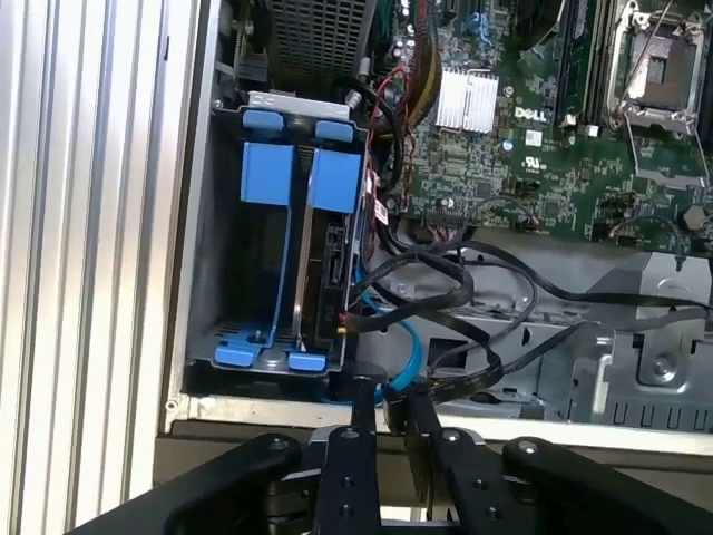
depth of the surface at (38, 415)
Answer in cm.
Maybe 33 cm.
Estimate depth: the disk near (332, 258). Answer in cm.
Its depth is about 20 cm.
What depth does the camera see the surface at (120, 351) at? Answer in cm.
34 cm, roughly.
